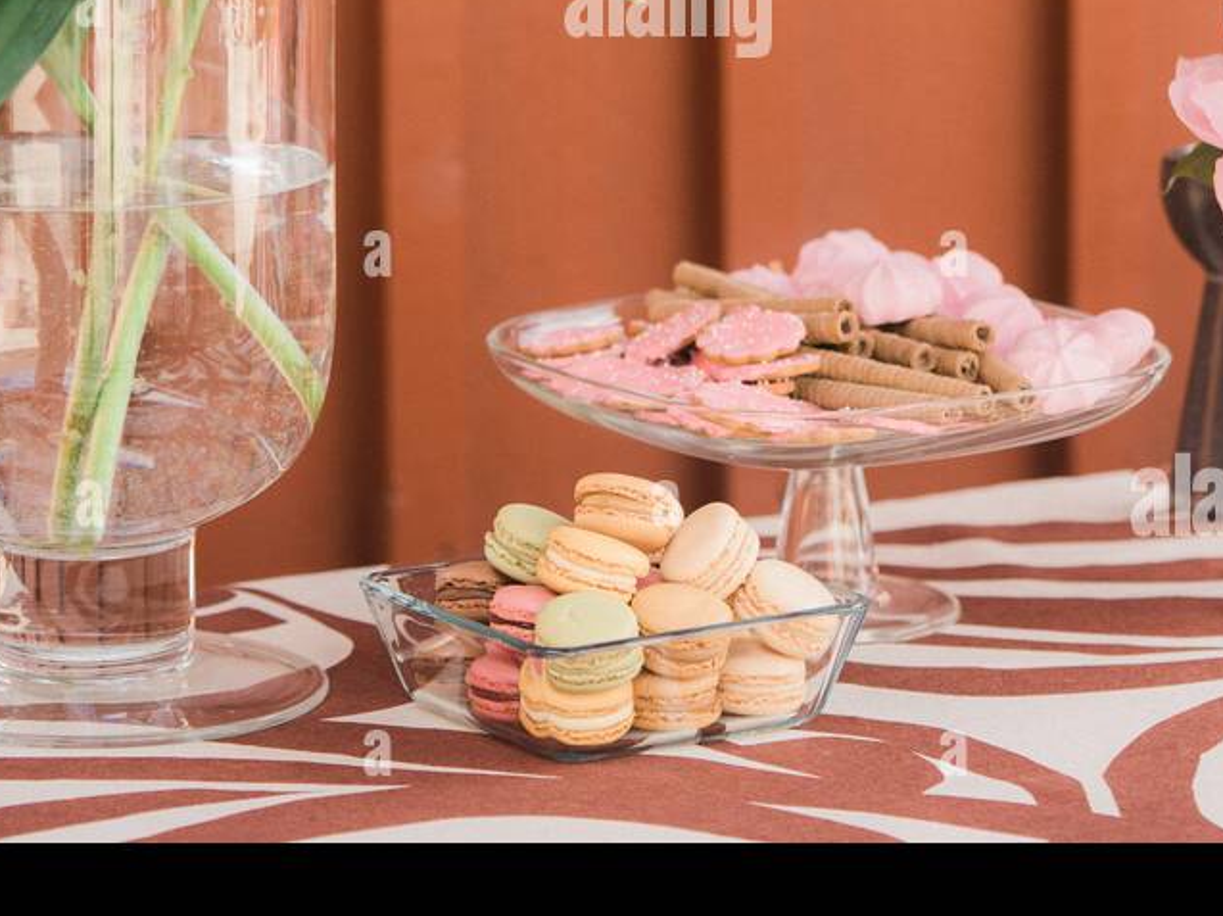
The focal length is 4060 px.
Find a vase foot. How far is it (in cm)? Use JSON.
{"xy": [91, 703], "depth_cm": 149.0}
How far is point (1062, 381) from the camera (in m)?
1.601
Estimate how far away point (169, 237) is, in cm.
144.1
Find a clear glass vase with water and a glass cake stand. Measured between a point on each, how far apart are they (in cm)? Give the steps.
Clear glass vase with water: at (100, 317), depth ≈ 143.1 cm
Glass cake stand: at (826, 450), depth ≈ 155.1 cm
Offset across the image ≈ 26.7 cm
Depth offset = 155.1 - 143.1 = 12.0 cm
Total distance = √(offset across the image² + depth offset²) = √(26.7² + 12.0²) = 29.3 cm
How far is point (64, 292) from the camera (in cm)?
142.7
